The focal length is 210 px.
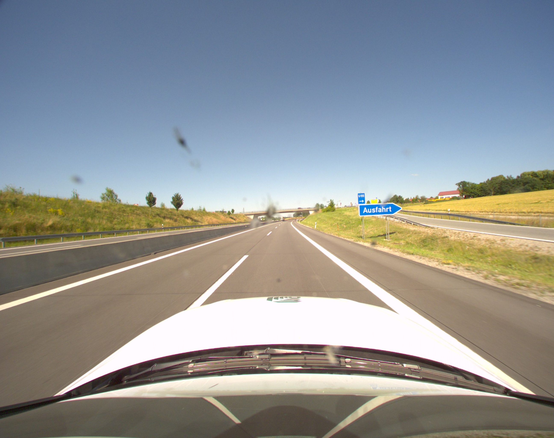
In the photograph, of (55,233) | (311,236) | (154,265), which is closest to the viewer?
(154,265)

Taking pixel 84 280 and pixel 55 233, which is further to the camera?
pixel 55 233

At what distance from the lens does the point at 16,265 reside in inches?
195

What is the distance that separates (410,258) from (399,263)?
3.83ft

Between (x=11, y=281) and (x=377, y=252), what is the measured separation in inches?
448

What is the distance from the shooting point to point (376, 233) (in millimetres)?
20752

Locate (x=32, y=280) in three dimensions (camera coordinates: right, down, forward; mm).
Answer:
(-6129, 1528, 5112)

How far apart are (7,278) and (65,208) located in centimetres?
3266

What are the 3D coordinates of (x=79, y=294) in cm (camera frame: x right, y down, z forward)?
(-425, 160, 438)

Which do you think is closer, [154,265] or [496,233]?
[154,265]

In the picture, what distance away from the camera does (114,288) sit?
482 centimetres

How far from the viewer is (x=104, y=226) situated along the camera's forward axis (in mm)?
28537

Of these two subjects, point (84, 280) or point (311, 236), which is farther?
point (311, 236)

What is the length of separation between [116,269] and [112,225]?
3124 cm

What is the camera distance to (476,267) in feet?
20.9

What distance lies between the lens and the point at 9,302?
13.1 feet

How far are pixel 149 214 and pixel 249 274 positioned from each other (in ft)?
153

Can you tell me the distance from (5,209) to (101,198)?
26.9m

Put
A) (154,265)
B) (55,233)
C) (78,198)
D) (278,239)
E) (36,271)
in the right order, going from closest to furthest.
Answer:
(36,271) < (154,265) < (278,239) < (55,233) < (78,198)

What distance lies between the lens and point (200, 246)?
12.4m

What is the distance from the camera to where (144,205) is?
4766 centimetres

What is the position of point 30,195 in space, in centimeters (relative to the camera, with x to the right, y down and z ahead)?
(-3568, -315, 2948)

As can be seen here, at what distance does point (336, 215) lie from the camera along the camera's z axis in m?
59.6
